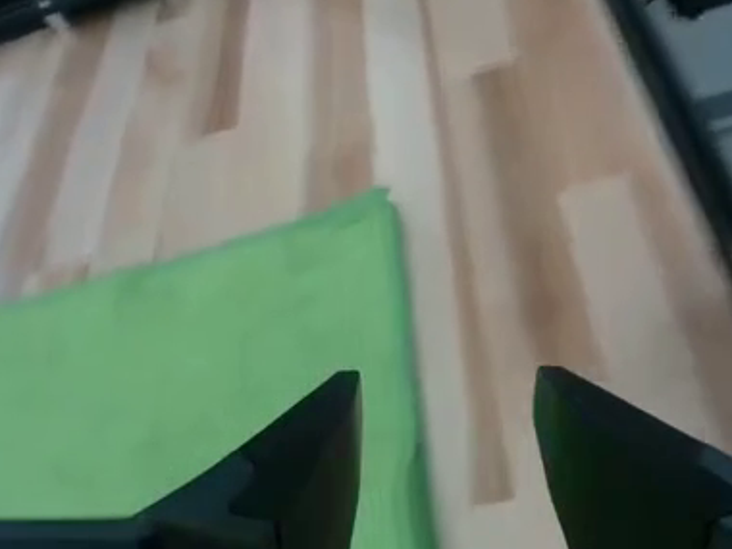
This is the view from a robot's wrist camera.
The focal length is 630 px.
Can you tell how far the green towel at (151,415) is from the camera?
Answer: Around 28.8 cm.
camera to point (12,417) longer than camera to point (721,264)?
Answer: yes
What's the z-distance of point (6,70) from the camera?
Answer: The depth is 53.9 cm.
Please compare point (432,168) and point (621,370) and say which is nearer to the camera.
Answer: The nearer one is point (621,370).
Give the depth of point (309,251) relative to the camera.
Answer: 31.2 cm, roughly.
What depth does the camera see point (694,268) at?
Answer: 24.2 cm.
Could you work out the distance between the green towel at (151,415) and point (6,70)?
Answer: 40.2 cm or so.
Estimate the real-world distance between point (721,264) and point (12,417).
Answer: Somewhere around 33.5 cm.
